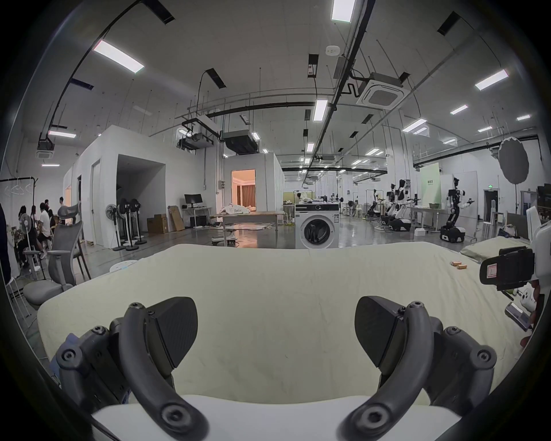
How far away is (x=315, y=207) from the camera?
2.050m

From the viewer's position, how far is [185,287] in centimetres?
52.6

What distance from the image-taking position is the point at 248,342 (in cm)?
30.3

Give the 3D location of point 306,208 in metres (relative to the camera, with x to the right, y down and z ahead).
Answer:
(0.387, -0.164, 2.064)

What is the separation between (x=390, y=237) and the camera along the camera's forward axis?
11.197 ft

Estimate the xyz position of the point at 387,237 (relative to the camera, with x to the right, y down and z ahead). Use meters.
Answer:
(2.865, 0.417, 3.539)

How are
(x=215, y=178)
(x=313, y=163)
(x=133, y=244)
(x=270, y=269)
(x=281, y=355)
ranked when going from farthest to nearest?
1. (x=313, y=163)
2. (x=215, y=178)
3. (x=133, y=244)
4. (x=270, y=269)
5. (x=281, y=355)

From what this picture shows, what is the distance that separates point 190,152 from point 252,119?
11.208ft

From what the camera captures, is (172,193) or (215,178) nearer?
(172,193)

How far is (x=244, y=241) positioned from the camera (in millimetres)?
3746

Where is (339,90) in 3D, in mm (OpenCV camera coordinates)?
(1537, -3176, 2913)

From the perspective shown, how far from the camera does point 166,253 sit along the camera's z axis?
2.941 feet

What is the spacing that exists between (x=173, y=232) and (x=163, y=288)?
5.377m

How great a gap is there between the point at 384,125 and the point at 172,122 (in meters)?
9.994

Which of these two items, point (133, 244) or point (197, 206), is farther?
point (197, 206)

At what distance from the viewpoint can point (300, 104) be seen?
12.456ft

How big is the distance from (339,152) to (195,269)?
32.316ft

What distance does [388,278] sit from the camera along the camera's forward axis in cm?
53.6

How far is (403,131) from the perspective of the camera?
3.960 m

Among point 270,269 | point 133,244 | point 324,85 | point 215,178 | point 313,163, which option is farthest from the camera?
point 313,163

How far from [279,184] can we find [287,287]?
7.373 metres

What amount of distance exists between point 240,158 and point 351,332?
762.3 cm

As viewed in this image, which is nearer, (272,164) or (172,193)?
(172,193)
